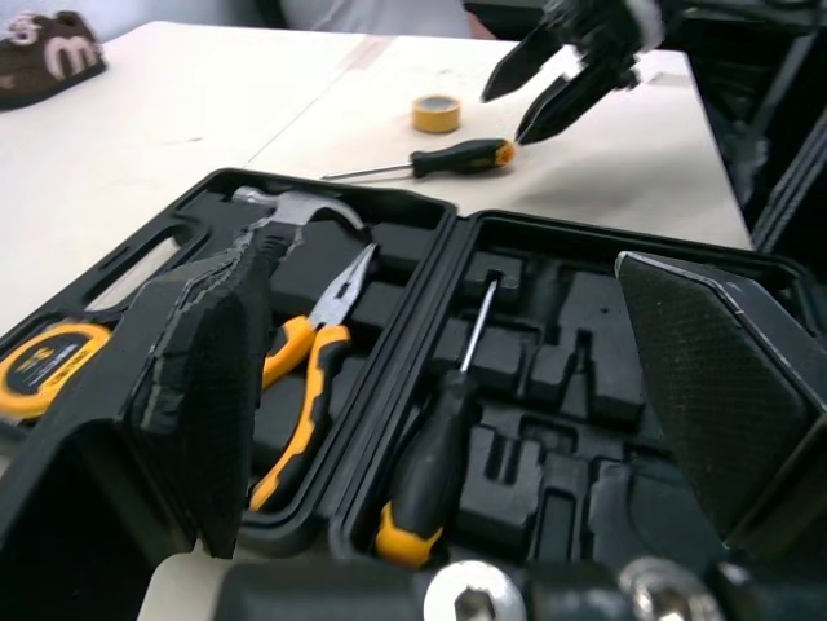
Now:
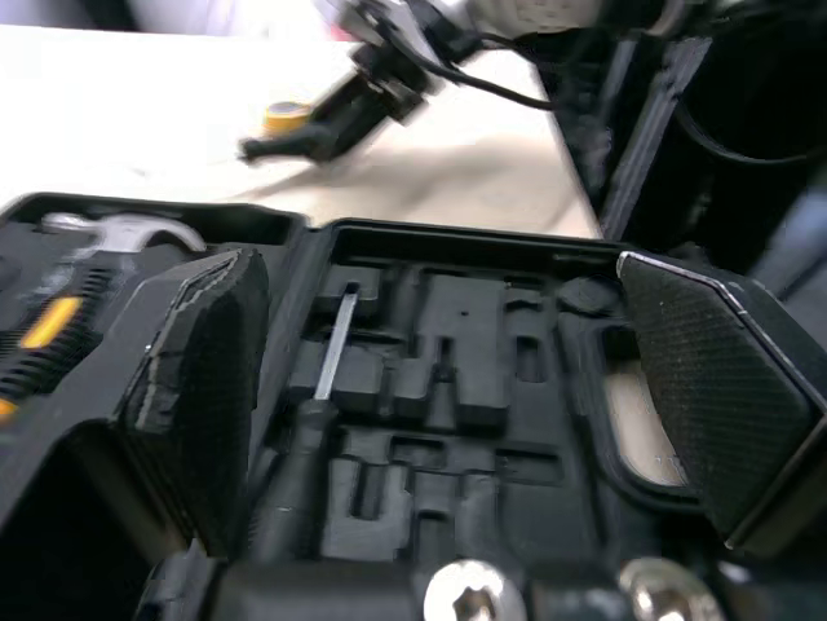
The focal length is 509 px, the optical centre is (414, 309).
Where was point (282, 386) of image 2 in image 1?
[426, 356]
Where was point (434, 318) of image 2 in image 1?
[574, 312]
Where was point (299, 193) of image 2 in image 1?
[446, 184]
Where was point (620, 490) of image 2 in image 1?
hidden
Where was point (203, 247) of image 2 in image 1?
[361, 226]
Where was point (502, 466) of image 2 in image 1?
[630, 460]
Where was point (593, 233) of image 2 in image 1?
[743, 243]
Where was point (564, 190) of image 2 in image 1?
[714, 198]
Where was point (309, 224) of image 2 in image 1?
[456, 212]
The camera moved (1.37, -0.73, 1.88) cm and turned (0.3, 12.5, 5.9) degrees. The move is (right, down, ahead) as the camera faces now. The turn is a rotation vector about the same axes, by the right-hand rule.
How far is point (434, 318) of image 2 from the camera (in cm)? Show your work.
Same point in image 1: (574, 312)
Lens distortion: small
Corrected for the turn = (574, 312) rotated by (-0.3, -12.5, -5.9) degrees = (458, 304)
Shift in x = 458 - 434 = 24 px
Pixels from centre = 458 - 414 = 44 px
Depth = (focal length * move right - pixels from centre * move ahead) / shift = (509 * 1.37 - 44 * 1.88) / 24 = (697.33 - 82.72) / 24 = 614.61 / 24 = 25.6 cm
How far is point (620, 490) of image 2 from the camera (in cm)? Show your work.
Same point in image 1: hidden, so can't triangulate
Depth by eye: about 18.3 cm
